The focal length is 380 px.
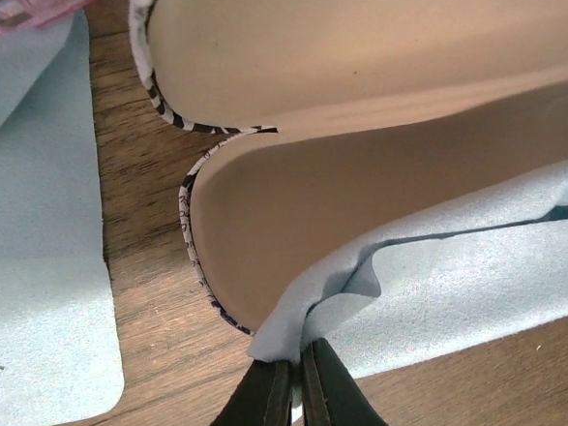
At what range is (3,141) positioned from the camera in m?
0.098

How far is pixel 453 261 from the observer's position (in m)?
0.085

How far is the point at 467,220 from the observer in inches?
3.31

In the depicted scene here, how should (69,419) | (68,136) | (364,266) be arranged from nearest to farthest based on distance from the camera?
(364,266) → (68,136) → (69,419)

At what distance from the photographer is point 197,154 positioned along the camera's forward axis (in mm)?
111

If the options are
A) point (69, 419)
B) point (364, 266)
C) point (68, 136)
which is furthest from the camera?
point (69, 419)

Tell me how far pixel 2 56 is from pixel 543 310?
0.473ft

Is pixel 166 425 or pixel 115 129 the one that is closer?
pixel 115 129

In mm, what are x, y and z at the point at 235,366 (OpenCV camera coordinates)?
(-17, 55, 135)

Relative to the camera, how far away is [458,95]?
0.128 meters

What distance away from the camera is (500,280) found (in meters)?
0.090

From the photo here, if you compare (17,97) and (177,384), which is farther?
(177,384)

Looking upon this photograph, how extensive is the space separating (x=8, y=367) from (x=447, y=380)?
16.7cm

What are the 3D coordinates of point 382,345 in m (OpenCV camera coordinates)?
(0.023, 0.030, 0.086)

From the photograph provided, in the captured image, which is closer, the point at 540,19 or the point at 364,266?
the point at 364,266

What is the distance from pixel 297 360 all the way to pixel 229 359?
0.064 metres

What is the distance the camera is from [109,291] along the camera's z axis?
11.6 cm

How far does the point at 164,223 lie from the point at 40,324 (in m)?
0.048

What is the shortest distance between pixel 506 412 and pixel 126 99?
217 mm

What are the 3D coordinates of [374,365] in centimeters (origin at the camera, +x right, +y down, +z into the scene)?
(2.1, 3.6, 8.7)

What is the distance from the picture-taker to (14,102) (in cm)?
9.1

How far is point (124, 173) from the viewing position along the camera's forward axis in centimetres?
10.8

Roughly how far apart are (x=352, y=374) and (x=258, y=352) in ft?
0.084
